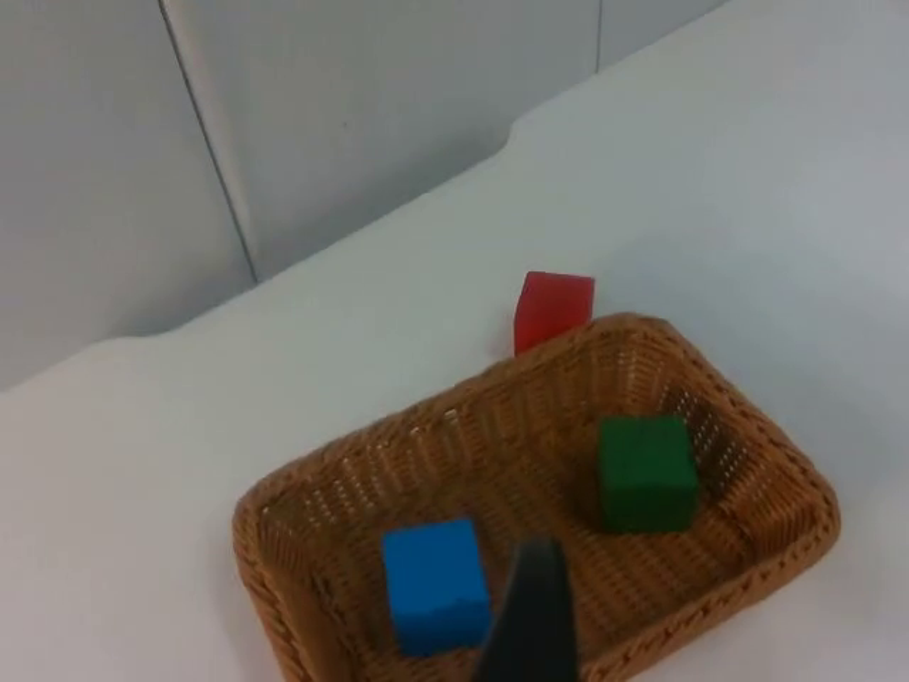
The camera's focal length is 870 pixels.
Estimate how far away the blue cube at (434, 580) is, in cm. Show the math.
True size ≈ 6.7 cm
Edge pixels: (424, 526), (448, 648)
Size in pixels = √((448 - 424)² + (648 - 526)²) = 124 px
Distance = focal length × true size / size in pixels = 870 × 6.7 / 124 = 47.0 cm
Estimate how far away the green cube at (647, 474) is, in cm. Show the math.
True size ≈ 6.7 cm
Edge pixels: (646, 418), (650, 532)
Size in pixels = √((650 - 646)² + (532 - 418)²) = 114 px
Distance = focal length × true size / size in pixels = 870 × 6.7 / 114 = 51.1 cm
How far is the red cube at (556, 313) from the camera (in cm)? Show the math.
True size ≈ 5.0 cm
Edge pixels: (516, 313), (591, 313)
Size in pixels = 591 - 516 = 75 px
Distance = focal length × true size / size in pixels = 870 × 5.0 / 75 = 58.0 cm
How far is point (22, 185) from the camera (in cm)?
56.1
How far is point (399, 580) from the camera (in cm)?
45.0
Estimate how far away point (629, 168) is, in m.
0.768
